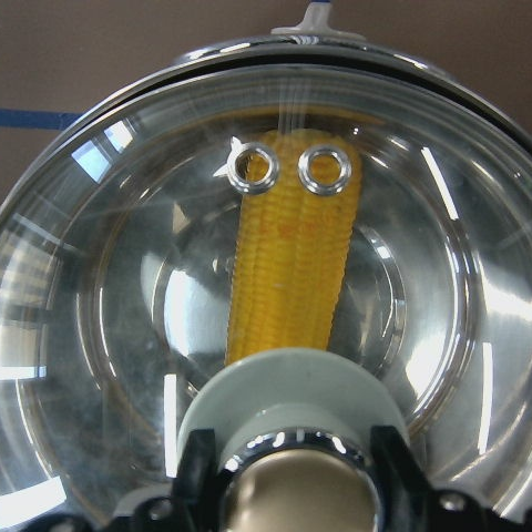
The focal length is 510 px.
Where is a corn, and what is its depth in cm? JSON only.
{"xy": [293, 232], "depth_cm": 21.6}
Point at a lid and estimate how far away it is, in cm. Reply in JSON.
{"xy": [89, 329], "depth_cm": 22.4}
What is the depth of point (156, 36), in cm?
28.5
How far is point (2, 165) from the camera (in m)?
0.300
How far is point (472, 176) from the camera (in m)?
0.197
